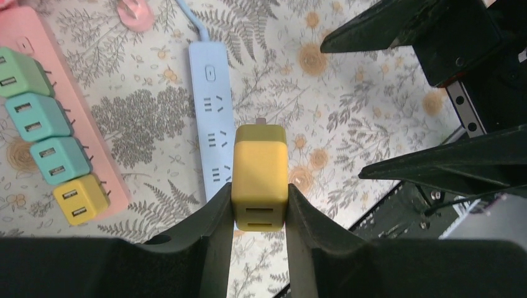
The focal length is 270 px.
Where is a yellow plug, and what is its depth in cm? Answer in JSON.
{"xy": [258, 194], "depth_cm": 11.7}
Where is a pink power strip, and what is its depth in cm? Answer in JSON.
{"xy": [26, 34], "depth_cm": 26.6}
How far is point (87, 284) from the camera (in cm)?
3.0
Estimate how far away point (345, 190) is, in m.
0.398
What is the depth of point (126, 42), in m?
0.315
